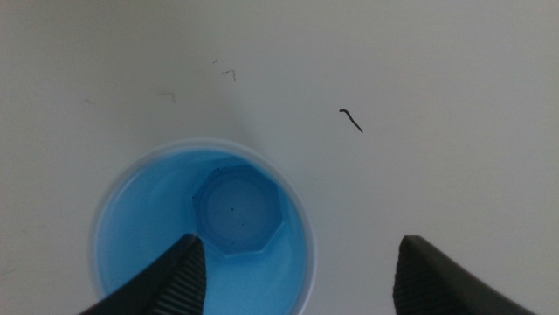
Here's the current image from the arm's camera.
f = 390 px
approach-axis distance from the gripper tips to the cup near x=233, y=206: 3.5 in
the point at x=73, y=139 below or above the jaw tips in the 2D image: Above
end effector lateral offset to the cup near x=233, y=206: Left 1.2 in
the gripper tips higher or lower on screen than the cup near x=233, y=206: Lower
